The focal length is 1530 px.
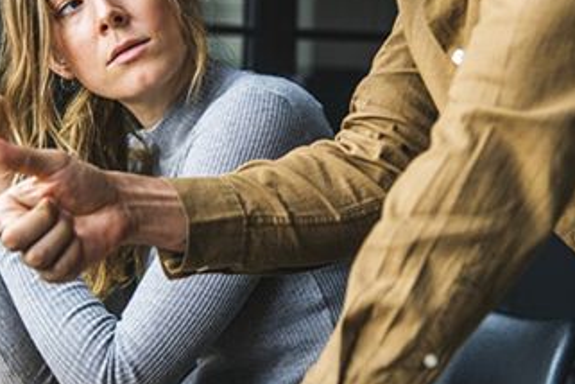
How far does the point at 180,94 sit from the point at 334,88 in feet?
6.80

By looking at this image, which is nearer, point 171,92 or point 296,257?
point 296,257

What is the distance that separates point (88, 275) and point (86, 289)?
0.91ft

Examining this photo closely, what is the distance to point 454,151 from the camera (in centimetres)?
106

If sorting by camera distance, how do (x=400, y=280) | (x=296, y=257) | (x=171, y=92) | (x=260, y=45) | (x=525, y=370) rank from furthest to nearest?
(x=260, y=45) → (x=171, y=92) → (x=525, y=370) → (x=296, y=257) → (x=400, y=280)

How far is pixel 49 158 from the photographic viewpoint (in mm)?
1290

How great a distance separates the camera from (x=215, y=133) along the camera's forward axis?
192cm

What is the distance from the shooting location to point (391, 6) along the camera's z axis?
4.28m

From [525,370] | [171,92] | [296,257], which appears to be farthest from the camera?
[171,92]

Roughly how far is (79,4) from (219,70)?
0.21 metres

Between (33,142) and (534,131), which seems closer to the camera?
(534,131)

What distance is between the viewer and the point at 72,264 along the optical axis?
50.4 inches

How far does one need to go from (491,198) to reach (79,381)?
82 cm

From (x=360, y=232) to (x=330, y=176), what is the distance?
62 millimetres

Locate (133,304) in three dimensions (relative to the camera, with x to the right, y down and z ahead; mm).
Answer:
(-181, 132, 1797)

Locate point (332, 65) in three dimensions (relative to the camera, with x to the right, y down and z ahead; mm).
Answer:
(122, -344, 4159)

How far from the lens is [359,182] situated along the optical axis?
1.50 meters

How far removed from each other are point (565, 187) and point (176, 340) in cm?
78

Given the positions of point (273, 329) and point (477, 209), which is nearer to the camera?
point (477, 209)

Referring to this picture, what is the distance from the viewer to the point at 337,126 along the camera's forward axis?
4141 mm

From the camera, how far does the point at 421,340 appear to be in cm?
104

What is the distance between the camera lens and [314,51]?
415 cm

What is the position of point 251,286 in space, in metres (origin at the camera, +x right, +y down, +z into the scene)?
(-0.04, 0.11, 1.82)
